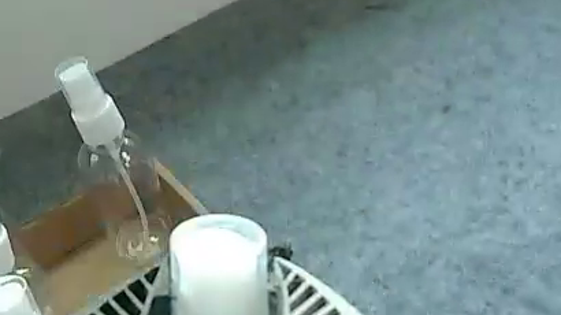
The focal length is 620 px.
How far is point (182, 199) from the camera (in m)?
0.37
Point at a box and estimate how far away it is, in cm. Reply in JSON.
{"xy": [64, 238], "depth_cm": 38.9}
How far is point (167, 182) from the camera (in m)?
0.38
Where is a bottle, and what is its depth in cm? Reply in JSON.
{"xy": [119, 171], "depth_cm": 33.2}
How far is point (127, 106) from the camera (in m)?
0.49
